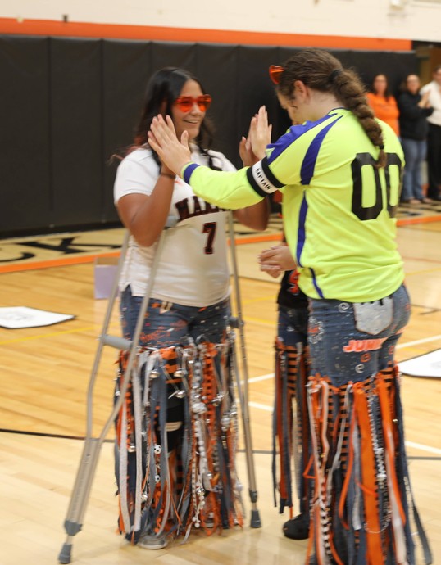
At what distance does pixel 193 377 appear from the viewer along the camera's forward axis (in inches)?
130

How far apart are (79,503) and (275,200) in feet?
3.89

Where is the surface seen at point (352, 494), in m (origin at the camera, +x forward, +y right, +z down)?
(2.92, 0.39, 0.64)

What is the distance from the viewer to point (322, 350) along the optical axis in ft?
9.48

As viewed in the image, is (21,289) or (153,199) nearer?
(153,199)

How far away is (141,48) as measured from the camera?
1136 centimetres

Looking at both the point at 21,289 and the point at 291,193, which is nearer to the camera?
the point at 291,193

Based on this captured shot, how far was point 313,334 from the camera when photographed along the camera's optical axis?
9.55 ft

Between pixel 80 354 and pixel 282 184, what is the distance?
3515mm

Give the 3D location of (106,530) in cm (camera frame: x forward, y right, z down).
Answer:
(346, -40, 88)

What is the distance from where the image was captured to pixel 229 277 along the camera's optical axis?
3.46 m

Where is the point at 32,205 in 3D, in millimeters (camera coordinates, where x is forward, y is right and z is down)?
(10719, -2069, -852)

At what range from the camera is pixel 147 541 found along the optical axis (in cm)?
332

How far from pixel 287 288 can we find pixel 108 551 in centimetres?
107

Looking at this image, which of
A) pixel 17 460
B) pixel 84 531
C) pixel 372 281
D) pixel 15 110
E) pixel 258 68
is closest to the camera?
pixel 372 281

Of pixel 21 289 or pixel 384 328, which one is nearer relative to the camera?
pixel 384 328

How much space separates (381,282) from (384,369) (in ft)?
1.03

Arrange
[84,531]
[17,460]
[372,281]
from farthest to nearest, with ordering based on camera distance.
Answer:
1. [17,460]
2. [84,531]
3. [372,281]

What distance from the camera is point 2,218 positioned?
10523 millimetres

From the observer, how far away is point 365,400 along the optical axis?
2.92 m

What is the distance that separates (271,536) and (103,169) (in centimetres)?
837

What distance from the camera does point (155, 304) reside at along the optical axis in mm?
3258

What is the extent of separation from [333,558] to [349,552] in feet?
0.25
